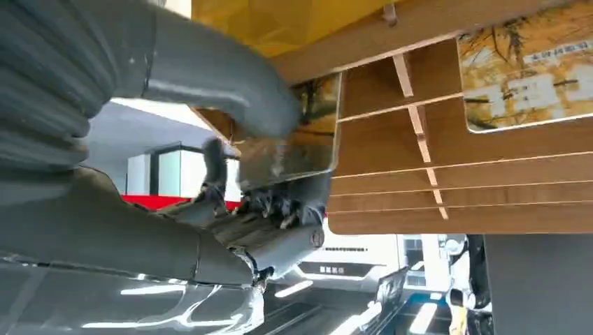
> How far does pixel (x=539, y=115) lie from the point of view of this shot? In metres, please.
0.074m
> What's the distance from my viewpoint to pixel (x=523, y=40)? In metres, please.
0.087m
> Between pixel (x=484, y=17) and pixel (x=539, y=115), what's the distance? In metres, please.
0.041m
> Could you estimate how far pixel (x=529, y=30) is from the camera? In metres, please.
0.087m
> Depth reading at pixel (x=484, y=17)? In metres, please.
0.095m
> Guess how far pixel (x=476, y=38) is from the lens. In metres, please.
0.096m
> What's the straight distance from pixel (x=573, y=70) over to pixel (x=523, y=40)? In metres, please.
0.017m
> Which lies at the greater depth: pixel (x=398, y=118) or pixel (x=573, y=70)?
pixel (x=398, y=118)
